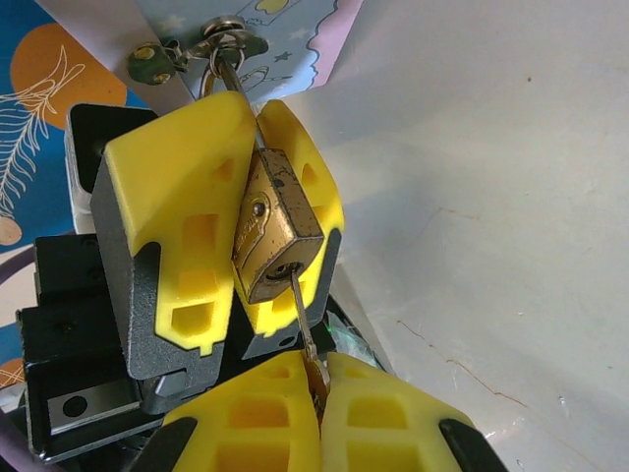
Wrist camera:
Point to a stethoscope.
I can't tell, because I don't see any stethoscope.
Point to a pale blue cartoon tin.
(265, 25)
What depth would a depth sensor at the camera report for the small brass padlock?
8.1 centimetres
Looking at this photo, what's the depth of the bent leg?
The camera can't see the bent leg from here.
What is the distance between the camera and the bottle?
I can't find the bottle in this picture.
